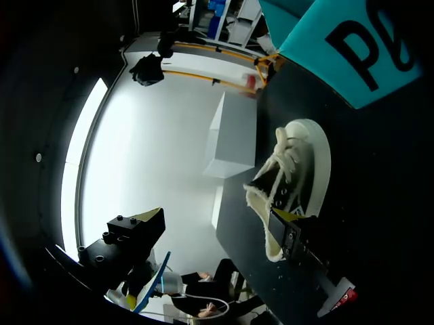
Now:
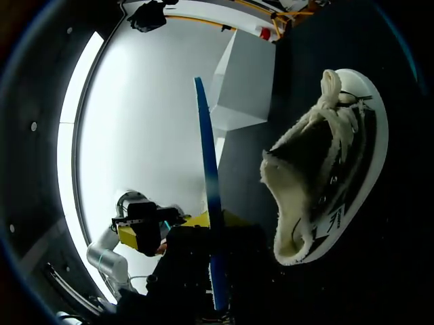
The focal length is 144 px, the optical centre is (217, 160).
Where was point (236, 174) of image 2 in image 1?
[235, 213]
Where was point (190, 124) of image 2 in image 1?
[190, 175]
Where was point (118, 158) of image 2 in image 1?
[121, 205]
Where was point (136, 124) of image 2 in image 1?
[139, 174]
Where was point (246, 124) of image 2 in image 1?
[239, 171]
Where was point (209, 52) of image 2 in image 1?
[203, 105]
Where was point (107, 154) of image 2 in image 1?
[111, 200]
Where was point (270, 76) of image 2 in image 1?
[254, 129]
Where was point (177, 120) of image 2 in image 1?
[177, 172]
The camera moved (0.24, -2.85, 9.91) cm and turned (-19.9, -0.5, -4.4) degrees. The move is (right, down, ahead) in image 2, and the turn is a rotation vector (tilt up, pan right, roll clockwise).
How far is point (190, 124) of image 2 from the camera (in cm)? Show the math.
Same point in image 1: (190, 175)
Lens distortion: small
Corrected for the turn = (190, 175) rotated by (19.9, 0.5, 4.4) degrees = (191, 122)
Shift in y = 122 − 124 = -2 px, too small to triangulate
Depth by eye ≈ 154.7 cm
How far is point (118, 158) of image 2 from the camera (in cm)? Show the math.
Same point in image 1: (121, 205)
Lens distortion: too large to triangulate
Depth by eye ≈ 144.2 cm
